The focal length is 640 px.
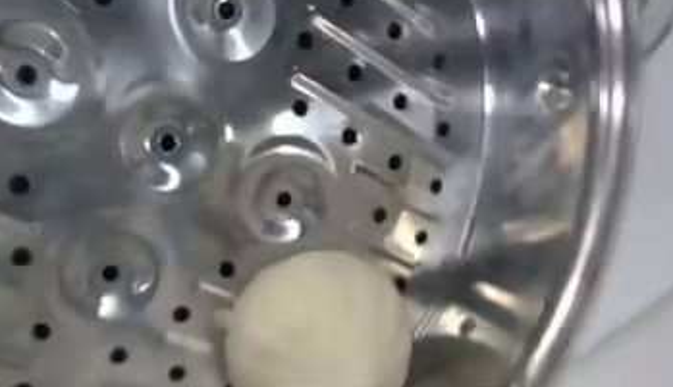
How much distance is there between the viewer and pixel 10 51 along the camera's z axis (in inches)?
8.02

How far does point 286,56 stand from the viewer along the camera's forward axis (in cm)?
24.6

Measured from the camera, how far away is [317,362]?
0.226 metres

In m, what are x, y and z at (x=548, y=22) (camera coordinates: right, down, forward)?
(0.078, -0.063, 0.250)

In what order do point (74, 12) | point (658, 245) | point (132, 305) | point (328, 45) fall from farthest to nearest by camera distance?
point (658, 245)
point (328, 45)
point (132, 305)
point (74, 12)

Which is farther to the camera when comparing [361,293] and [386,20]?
[386,20]

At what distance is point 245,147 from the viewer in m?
0.243

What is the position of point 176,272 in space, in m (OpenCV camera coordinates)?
(-0.061, 0.030, 0.238)

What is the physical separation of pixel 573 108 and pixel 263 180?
4.73 inches

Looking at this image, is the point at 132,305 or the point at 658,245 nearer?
the point at 132,305

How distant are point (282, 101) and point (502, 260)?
4.40 inches

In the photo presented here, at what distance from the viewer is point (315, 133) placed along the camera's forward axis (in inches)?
10.05

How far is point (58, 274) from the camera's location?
21.9 cm

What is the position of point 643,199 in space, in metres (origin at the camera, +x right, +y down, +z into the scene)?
(0.248, 0.006, 0.536)

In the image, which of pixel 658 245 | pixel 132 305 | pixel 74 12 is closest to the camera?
pixel 74 12

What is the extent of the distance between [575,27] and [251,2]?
117 millimetres

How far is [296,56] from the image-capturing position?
0.812 ft

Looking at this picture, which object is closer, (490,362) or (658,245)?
(490,362)

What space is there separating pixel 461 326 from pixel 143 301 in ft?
0.429

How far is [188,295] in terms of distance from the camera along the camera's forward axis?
0.241 meters

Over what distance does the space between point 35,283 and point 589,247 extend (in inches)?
7.93

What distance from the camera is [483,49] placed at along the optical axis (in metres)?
0.279

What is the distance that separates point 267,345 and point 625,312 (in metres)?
0.411
